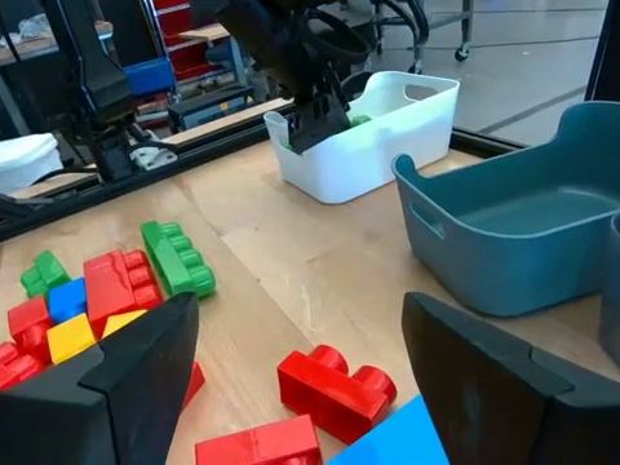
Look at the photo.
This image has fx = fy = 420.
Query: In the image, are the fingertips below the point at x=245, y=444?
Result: no
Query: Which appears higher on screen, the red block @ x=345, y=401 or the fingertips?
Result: the fingertips
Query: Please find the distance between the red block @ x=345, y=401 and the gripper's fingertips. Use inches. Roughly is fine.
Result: 5
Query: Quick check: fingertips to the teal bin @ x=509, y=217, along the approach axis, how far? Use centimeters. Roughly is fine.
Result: 26
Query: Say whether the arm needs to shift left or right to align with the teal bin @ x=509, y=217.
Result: right
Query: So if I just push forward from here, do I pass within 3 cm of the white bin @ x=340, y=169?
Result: no
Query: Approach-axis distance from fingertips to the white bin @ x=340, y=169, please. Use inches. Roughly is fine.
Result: 13
